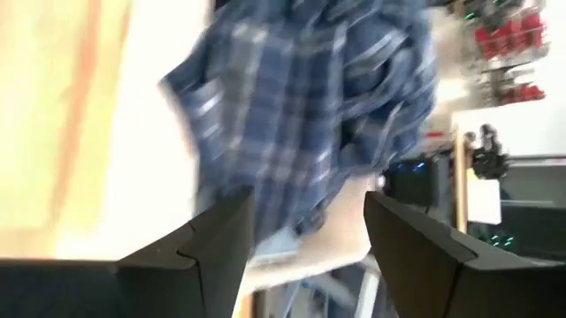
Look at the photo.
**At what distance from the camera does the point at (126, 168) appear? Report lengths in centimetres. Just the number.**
37.4

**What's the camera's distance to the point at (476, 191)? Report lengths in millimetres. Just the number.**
2496

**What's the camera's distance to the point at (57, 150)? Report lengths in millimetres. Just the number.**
321

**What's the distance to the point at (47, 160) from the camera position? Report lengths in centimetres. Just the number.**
31.3

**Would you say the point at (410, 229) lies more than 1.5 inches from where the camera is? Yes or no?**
yes

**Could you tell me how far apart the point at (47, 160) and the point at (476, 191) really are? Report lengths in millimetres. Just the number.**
2958

